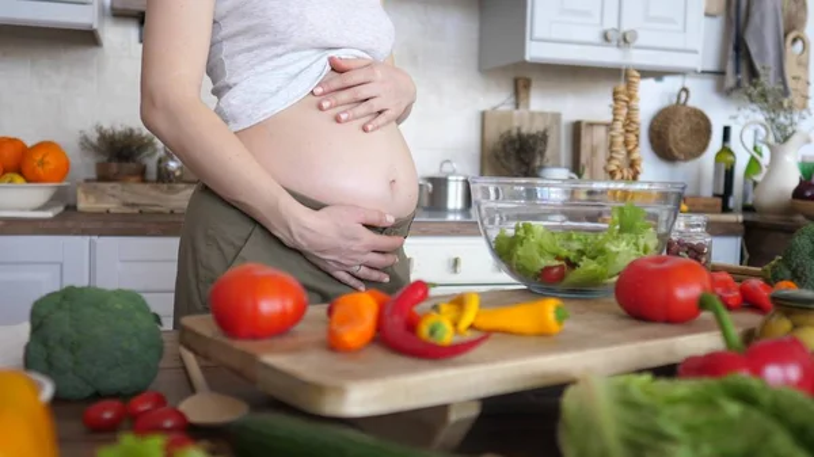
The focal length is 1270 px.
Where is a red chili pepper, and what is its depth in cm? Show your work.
Location: (407, 336)
Endpoints: (384, 307), (460, 354)
Apparent size = sqrt((460 - 384)**2 + (354 - 307)**2) = 89 px
Real size ~ 7.9 cm
Depth = focal length * real size / apparent size = 1270 * 7.9 / 89 = 112.7 cm
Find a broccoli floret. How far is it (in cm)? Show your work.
Location: (94, 342)
Endpoints: (31, 332), (163, 351)
Apparent size = sqrt((163 - 31)**2 + (351 - 332)**2) = 133 px
Real size ~ 12.0 cm
Depth = focal length * real size / apparent size = 1270 * 12.0 / 133 = 114.6 cm
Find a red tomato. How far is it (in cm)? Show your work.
Location: (257, 301)
Endpoints: (209, 303), (307, 301)
Apparent size = sqrt((307 - 209)**2 + (303 - 301)**2) = 98 px
Real size ~ 8.7 cm
Depth = focal length * real size / apparent size = 1270 * 8.7 / 98 = 112.7 cm
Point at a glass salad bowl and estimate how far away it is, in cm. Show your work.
Location: (573, 228)
Endpoints: (480, 231), (673, 223)
Apparent size = sqrt((673 - 480)**2 + (231 - 223)**2) = 193 px
Real size ~ 23.8 cm
Depth = focal length * real size / apparent size = 1270 * 23.8 / 193 = 156.6 cm
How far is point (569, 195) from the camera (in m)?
1.603
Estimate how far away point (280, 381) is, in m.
1.063
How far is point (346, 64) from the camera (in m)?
1.606
